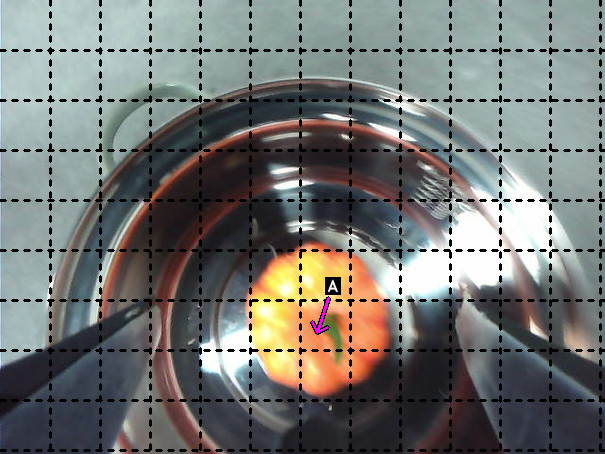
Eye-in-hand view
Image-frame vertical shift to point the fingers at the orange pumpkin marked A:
down
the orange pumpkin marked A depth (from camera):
8 in
